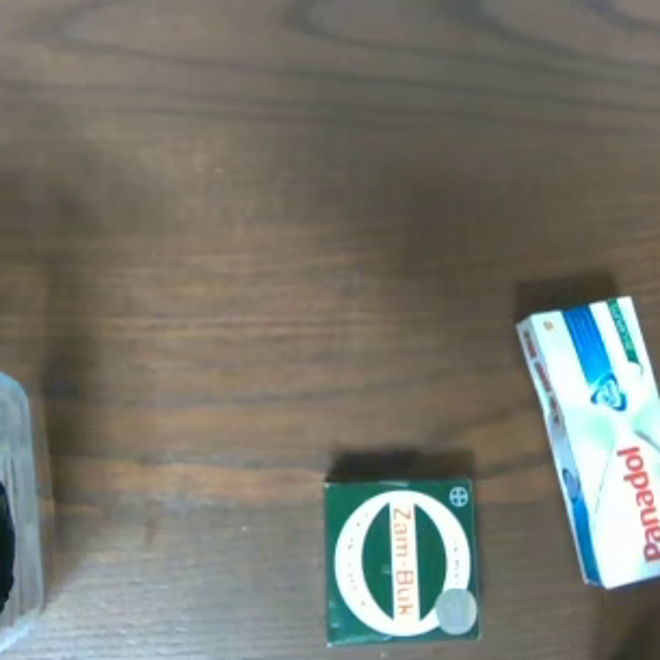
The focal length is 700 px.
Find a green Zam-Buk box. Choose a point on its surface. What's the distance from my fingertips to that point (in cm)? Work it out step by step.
Where the fingertips would meet: at (355, 540), depth ≈ 9.5 cm
Green Zam-Buk box: at (399, 522), depth ≈ 29.0 cm
Forward = object depth − fingertip depth = 29.0 − 9.5 = 19.5 cm
Right of the fingertips ≈ 1.8 cm
Down from the fingertips ≈ 6.4 cm
Total distance = √(forward² + right² + down²) = √(19.5² + 1.8² + 6.4²) = 20.6 cm
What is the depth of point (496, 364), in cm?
33.9
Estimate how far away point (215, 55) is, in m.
0.370
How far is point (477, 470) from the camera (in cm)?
32.5
